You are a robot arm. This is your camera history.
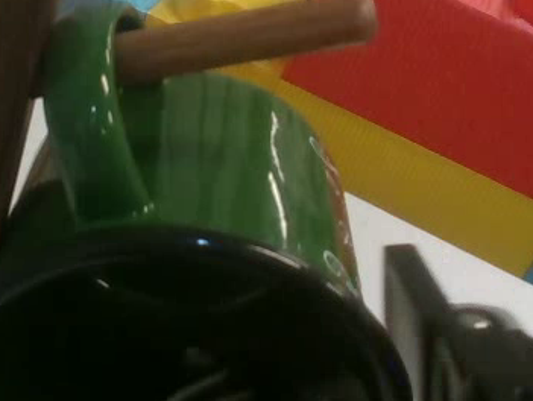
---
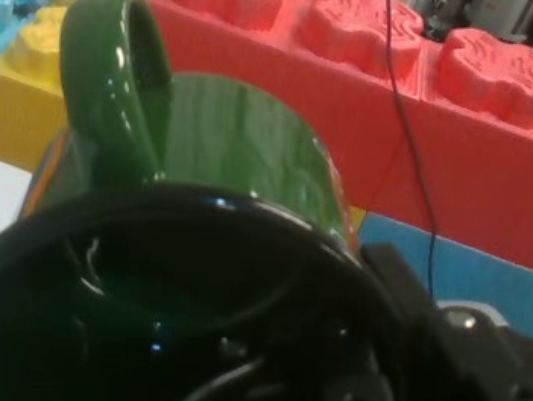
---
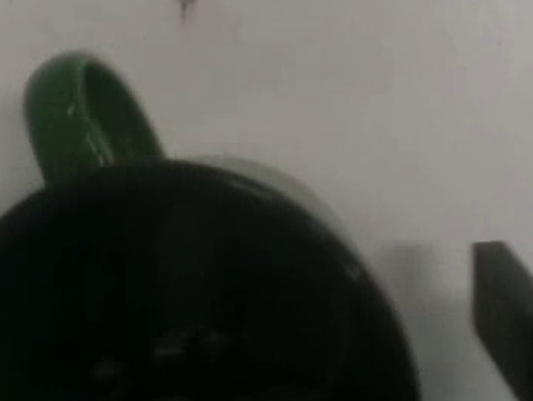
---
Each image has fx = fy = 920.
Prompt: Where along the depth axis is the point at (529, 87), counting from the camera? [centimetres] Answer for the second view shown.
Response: 94.2 cm

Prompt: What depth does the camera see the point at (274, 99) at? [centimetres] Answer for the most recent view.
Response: 23.5 cm

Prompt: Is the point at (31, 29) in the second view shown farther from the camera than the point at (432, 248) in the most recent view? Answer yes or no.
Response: yes

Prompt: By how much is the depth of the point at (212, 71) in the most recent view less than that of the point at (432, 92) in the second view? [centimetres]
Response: 71.3 cm

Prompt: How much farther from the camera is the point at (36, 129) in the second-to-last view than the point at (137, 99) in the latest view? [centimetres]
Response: 78.1 cm

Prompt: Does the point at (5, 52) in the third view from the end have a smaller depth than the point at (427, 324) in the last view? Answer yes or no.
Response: yes

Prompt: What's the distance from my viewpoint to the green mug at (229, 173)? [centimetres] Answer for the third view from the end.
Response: 17.2 cm

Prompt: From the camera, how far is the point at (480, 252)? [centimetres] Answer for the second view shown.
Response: 102.5 cm

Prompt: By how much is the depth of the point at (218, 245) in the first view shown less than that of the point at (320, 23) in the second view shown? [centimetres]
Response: 77.5 cm

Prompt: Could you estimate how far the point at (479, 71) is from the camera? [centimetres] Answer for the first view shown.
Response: 83.3 cm

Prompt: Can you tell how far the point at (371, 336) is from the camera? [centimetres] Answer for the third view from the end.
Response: 15.8 cm

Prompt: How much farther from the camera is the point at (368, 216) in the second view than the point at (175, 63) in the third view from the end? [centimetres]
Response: 85.6 cm

